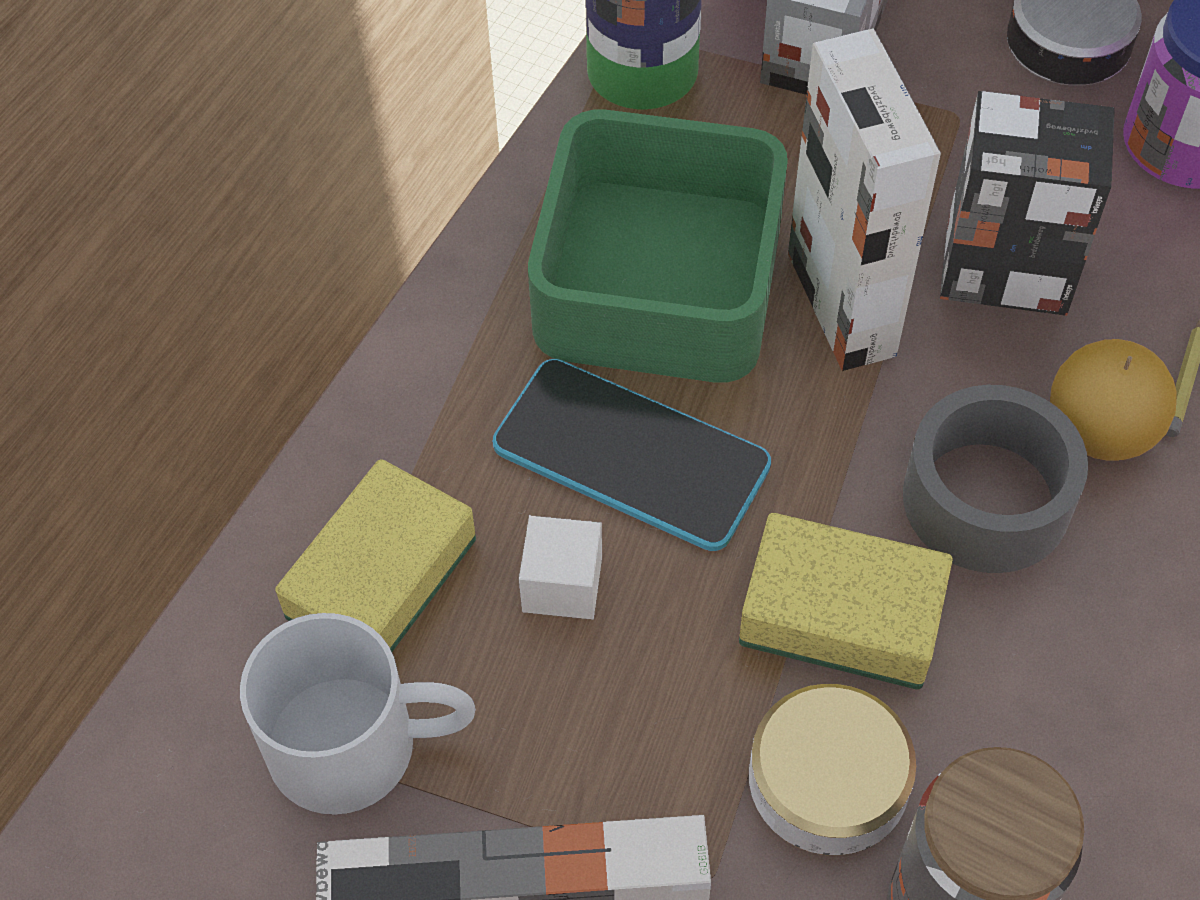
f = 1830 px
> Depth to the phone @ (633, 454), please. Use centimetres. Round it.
107
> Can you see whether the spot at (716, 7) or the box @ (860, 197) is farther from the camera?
spot at (716, 7)
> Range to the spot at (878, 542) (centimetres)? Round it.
100
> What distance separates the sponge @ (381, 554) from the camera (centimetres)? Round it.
101
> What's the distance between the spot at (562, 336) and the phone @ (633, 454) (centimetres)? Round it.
9
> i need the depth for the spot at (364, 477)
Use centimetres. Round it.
104
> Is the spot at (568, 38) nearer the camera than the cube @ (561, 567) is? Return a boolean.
false
